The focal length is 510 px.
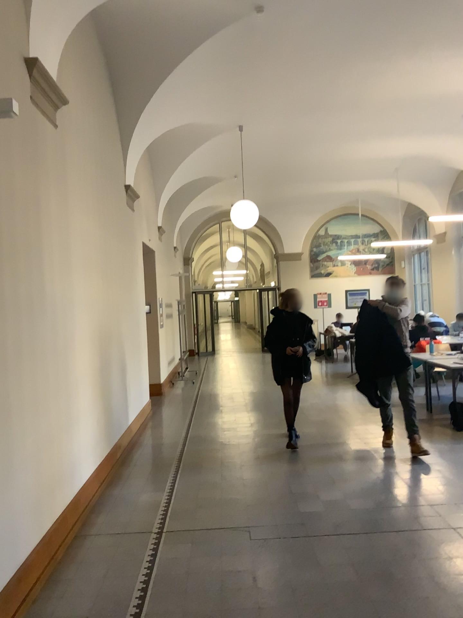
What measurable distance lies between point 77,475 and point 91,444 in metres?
0.54

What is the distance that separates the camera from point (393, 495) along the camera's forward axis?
4.12m

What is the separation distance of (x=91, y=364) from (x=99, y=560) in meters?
1.75

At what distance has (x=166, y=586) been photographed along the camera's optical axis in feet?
9.63

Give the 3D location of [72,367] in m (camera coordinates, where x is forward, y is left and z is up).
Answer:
(3.94, 1.22, -0.50)

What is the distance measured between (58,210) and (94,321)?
130 cm

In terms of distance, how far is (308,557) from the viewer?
3.19 meters

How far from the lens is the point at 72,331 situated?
3.99m

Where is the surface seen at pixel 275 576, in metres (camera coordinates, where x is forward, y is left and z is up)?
(2.99, -0.26, -1.60)

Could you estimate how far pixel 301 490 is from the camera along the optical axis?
4.34 metres

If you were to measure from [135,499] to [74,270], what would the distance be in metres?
1.96

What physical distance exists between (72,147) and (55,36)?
0.91 m

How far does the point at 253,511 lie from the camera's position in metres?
3.94

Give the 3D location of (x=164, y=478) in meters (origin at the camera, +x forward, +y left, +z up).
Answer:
(4.78, 0.62, -1.63)

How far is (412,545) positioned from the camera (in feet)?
10.8

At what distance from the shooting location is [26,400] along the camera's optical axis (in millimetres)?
2996

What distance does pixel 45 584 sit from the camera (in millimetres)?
3037
